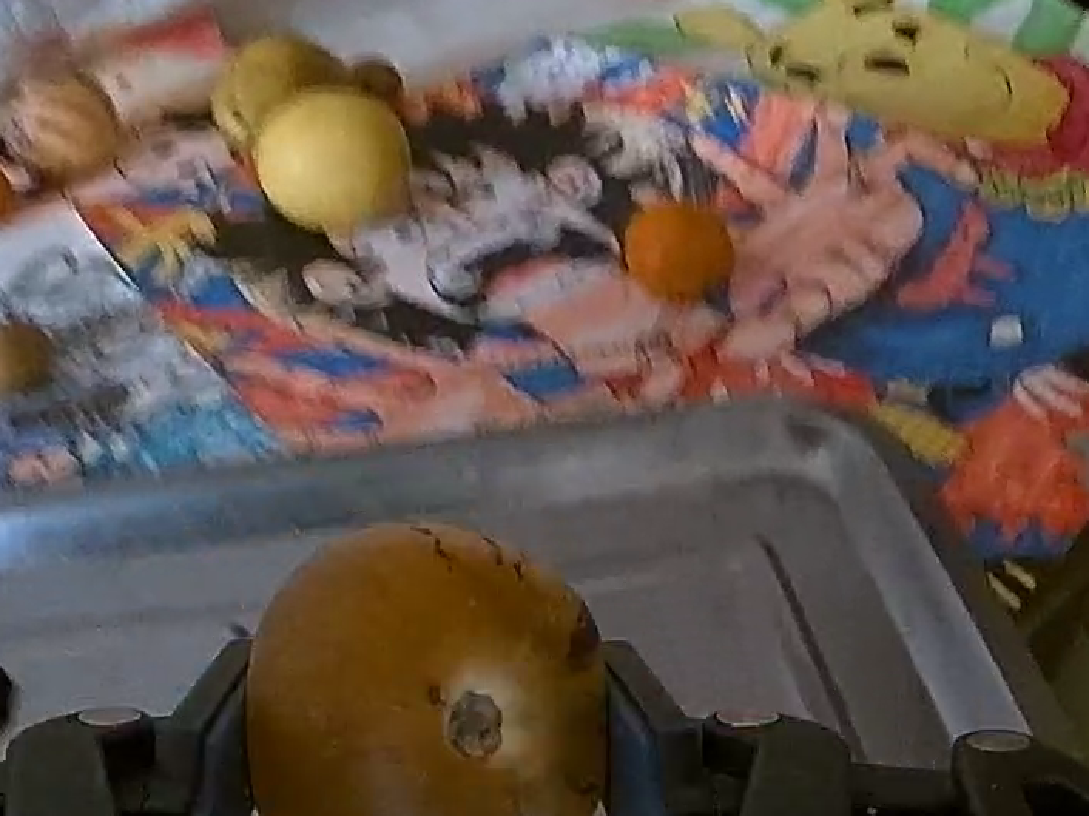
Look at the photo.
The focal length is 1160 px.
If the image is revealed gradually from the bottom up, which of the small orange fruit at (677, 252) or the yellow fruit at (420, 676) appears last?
the small orange fruit
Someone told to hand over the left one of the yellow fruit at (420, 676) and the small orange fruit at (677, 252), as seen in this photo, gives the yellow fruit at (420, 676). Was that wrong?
no
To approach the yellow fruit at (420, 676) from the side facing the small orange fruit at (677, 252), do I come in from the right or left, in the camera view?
right
